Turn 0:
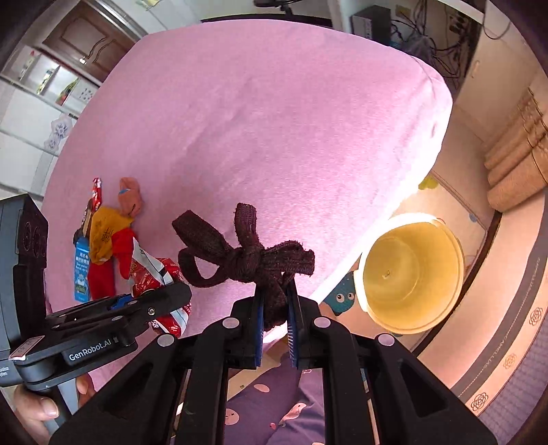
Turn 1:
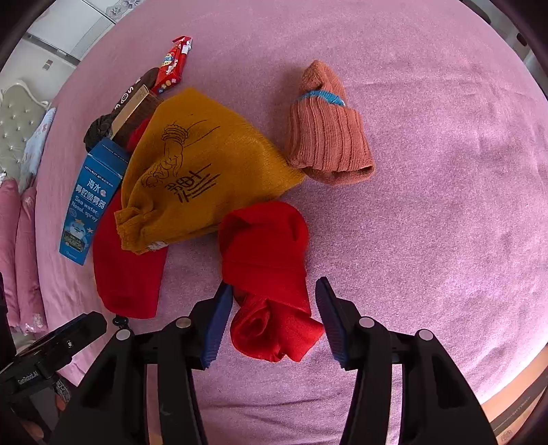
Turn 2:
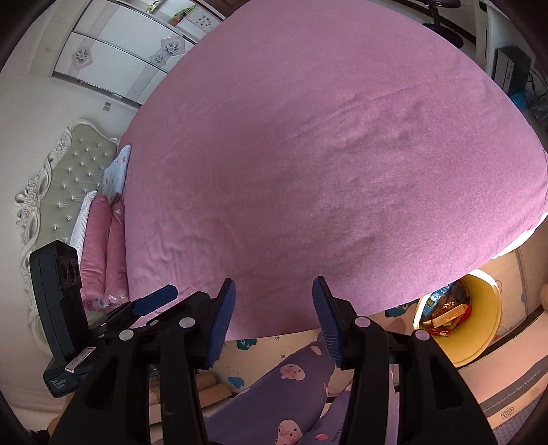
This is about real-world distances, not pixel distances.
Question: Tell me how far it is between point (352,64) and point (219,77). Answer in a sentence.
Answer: The real-world distance between point (352,64) and point (219,77) is approximately 571 millimeters.

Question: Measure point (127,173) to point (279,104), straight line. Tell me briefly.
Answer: Straight-line distance, point (127,173) to point (279,104): 1288 millimeters.

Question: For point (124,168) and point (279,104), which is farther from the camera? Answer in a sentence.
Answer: Looking at point (124,168) and point (279,104), the one further back is point (124,168).

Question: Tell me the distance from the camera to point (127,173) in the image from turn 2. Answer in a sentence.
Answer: The camera's distance to point (127,173) in the image from turn 2 comes out to 1199 millimeters.

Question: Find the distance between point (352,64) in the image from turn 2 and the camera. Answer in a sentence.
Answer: Point (352,64) in the image from turn 2 sits 355 millimeters from the camera.

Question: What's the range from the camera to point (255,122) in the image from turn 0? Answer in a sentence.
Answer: The scene depth at point (255,122) in the image from turn 0 is 277 millimeters.

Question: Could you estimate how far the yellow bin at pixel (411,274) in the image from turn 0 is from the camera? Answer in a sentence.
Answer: The depth of the yellow bin at pixel (411,274) in the image from turn 0 is 599 millimeters.

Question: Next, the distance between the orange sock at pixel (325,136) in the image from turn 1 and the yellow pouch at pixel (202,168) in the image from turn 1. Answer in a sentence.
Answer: The distance separating the orange sock at pixel (325,136) in the image from turn 1 and the yellow pouch at pixel (202,168) in the image from turn 1 is roughly 76 millimeters.

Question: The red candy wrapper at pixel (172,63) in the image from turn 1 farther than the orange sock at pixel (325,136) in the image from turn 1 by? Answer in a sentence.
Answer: The red candy wrapper at pixel (172,63) in the image from turn 1 sits deeper in the scene than the orange sock at pixel (325,136) in the image from turn 1, by 79 millimeters.

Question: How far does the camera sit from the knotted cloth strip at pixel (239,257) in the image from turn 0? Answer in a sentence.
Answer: The picture puts the knotted cloth strip at pixel (239,257) in the image from turn 0 at a depth of 113 millimeters.

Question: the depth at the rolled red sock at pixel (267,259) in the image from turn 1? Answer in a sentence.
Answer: The rolled red sock at pixel (267,259) in the image from turn 1 sits 108 millimeters from the camera.

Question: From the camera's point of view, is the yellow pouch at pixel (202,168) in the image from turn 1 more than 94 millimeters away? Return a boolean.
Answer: true

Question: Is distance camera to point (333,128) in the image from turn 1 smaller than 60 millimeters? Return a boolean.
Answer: false

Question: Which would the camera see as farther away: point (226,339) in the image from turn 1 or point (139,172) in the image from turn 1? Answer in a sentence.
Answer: Given point (226,339) in the image from turn 1 and point (139,172) in the image from turn 1, the farther one from the lens is point (226,339) in the image from turn 1.

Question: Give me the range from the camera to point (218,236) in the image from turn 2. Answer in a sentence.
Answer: Point (218,236) in the image from turn 2 lies at roughly 516 millimeters from the camera.

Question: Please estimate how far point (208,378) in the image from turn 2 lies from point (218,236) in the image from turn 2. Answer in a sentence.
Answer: The straight-line distance between point (208,378) in the image from turn 2 and point (218,236) in the image from turn 2 is 1111 millimeters.

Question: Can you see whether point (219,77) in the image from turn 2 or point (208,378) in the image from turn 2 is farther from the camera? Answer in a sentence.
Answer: Out of point (219,77) in the image from turn 2 and point (208,378) in the image from turn 2, the one further from the camera is point (208,378) in the image from turn 2.

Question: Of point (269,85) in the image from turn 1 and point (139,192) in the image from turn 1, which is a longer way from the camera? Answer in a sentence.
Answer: Of point (269,85) in the image from turn 1 and point (139,192) in the image from turn 1, the more remote from the camera is point (269,85) in the image from turn 1.

